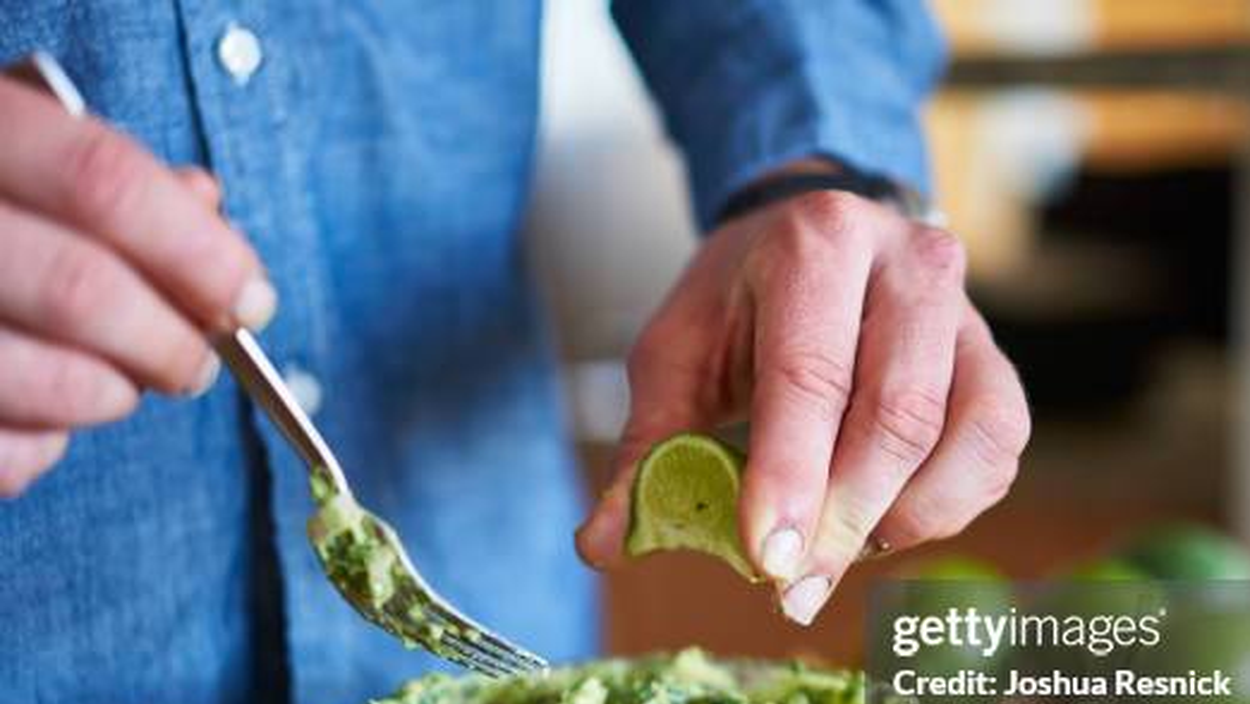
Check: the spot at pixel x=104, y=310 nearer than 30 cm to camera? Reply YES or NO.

NO

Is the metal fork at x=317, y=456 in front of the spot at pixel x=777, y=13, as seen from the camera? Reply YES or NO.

YES

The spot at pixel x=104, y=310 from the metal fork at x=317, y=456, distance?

84 mm

